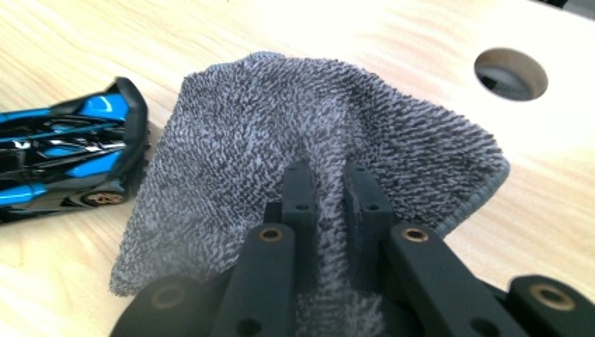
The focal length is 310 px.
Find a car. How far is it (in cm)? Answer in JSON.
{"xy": [66, 150], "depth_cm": 16.5}
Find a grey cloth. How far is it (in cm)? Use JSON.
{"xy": [281, 132], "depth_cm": 12.8}
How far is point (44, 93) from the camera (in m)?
0.218
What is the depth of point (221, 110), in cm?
14.0
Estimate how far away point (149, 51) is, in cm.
23.3
